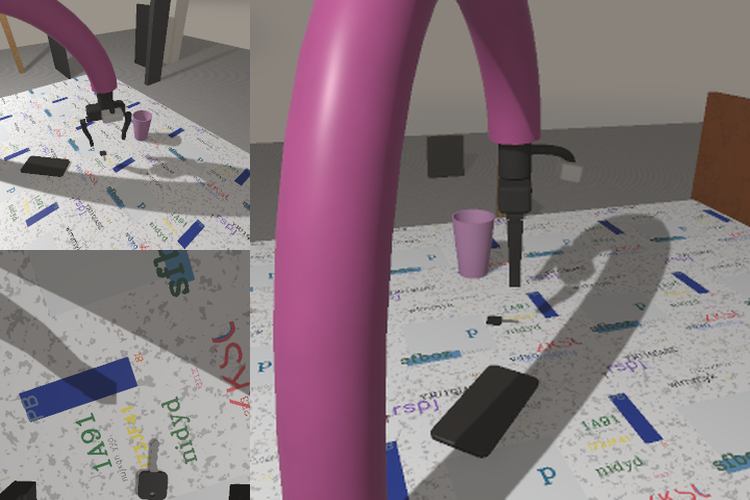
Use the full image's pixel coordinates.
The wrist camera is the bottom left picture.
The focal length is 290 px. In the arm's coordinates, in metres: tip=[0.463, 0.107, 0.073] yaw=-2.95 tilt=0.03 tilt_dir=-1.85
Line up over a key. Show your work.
Key: at (153, 479)
Spot straight below the gripper: (132, 449)
Error right in the picture ≈ 0.017 m
Error up in the picture ≈ -0.024 m
Picture right, in the arm's axes = (cos(yaw), sin(yaw)) = (cos(-2.95), sin(-2.95)) = (-0.982, -0.190)
Picture up, in the arm's axes = (-sin(yaw), cos(yaw)) = (0.190, -0.982)
Move = error right * picture right + error up * picture up = 0.017 * (-0.982, -0.190) + (-0.024) * (0.190, -0.982) = (-0.021, 0.020) m
Target = tip + move = (0.463, 0.107) + (-0.021, 0.020) = (0.442, 0.127) m
Length of the move = sqrt((-0.021)^2 + 0.020^2) = 0.029 m
Lined up before the move (within 0.02 m)? 0.029 >= 0.02, so no
